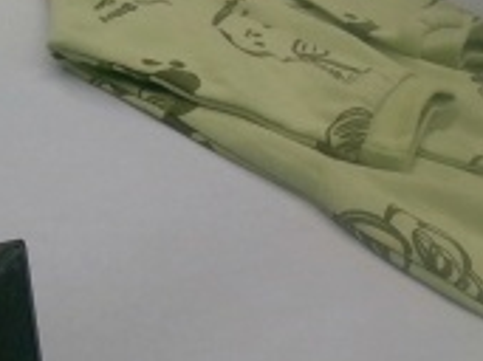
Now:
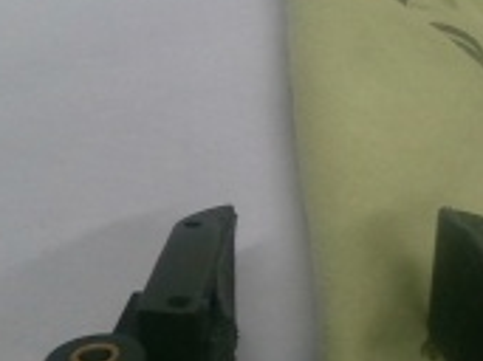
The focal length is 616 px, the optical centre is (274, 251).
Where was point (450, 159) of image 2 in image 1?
out of view
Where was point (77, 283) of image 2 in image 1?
out of view
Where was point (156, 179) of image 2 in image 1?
out of view
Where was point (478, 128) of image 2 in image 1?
out of view
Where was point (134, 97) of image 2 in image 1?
out of view
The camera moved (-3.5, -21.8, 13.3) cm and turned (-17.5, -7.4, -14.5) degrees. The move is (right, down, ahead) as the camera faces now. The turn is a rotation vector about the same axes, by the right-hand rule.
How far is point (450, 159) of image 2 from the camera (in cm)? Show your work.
In image 1: out of view, so can't triangulate
Depth ≈ 11.2 cm
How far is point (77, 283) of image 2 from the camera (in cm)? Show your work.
In image 1: out of view, so can't triangulate
Depth ≈ 10.8 cm
